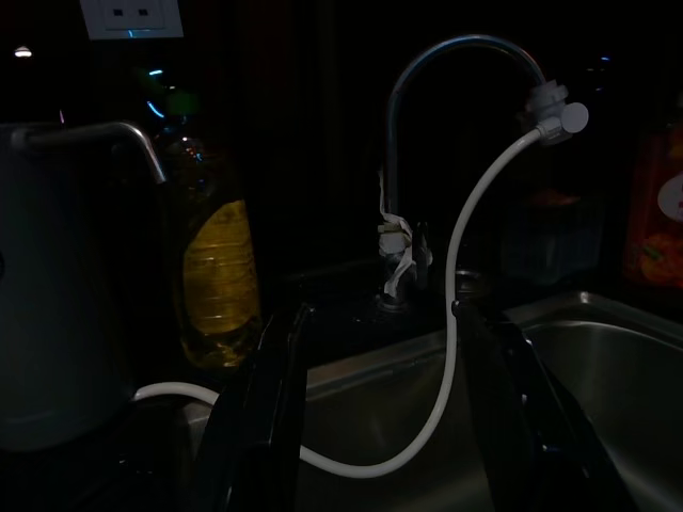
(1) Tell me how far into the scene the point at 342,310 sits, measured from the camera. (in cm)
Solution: 53.9 cm
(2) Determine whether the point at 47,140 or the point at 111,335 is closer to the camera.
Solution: The point at 47,140
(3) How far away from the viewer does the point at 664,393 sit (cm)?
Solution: 48.6 cm
